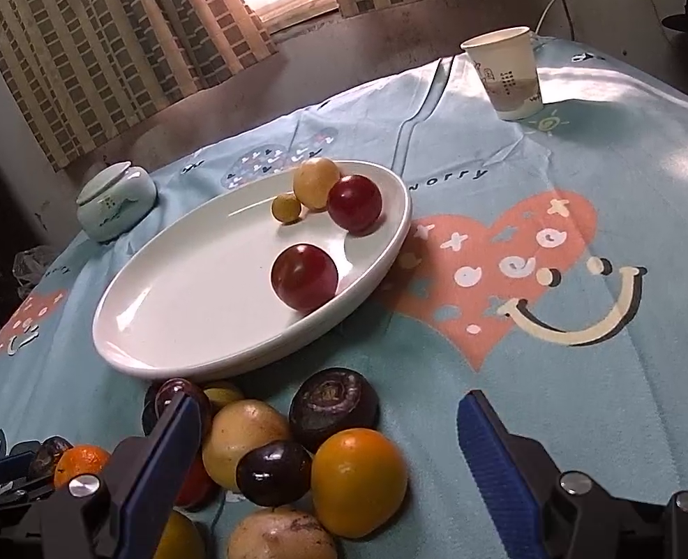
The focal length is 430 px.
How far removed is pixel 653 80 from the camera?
0.337 metres

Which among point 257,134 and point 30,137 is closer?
point 257,134

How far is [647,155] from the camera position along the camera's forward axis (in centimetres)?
24.1

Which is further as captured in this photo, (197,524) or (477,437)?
(197,524)

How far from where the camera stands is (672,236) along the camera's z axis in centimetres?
18.7

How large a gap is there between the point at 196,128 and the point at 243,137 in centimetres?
62.6

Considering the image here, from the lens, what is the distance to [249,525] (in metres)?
0.136

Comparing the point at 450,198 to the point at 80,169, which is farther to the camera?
the point at 80,169

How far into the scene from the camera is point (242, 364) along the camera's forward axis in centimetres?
21.1

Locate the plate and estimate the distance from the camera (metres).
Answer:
(170, 320), 0.315 metres

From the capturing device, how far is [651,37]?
82.6 cm

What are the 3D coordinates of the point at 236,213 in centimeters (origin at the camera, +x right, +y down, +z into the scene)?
(-10.4, -6.4, 40.4)

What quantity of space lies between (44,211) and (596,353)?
1831mm

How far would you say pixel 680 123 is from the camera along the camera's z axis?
24.7 cm

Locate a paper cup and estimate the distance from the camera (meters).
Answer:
(505,72), 0.350 meters

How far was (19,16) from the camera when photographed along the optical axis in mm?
851

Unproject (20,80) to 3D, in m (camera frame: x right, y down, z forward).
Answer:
(-1.062, -0.668, 1.007)

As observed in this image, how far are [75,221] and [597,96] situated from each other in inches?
66.67

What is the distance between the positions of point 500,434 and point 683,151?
0.904ft
